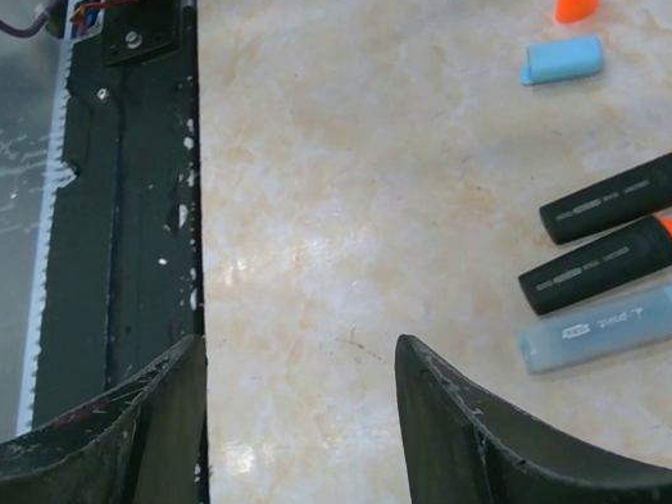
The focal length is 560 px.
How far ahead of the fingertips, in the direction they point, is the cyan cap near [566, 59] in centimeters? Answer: 22.5
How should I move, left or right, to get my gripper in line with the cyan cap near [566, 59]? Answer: right
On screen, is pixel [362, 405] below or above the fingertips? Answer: below
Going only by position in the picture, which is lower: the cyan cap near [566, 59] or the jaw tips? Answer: the jaw tips
